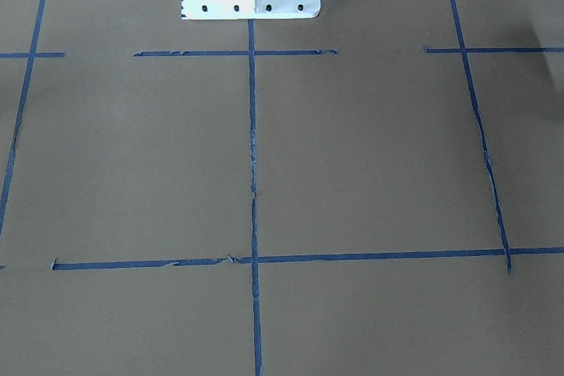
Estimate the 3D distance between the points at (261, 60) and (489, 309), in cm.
57.5
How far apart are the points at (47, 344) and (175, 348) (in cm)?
18.2
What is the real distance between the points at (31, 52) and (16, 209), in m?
0.305
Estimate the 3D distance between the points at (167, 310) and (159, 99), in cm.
37.6
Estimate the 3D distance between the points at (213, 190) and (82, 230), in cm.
21.3
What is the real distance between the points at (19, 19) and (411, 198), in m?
0.790
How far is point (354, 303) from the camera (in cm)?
81.7
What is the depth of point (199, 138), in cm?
91.7
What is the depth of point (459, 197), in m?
0.890
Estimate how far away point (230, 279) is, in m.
0.821
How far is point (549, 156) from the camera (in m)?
0.933
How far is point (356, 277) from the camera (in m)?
0.830
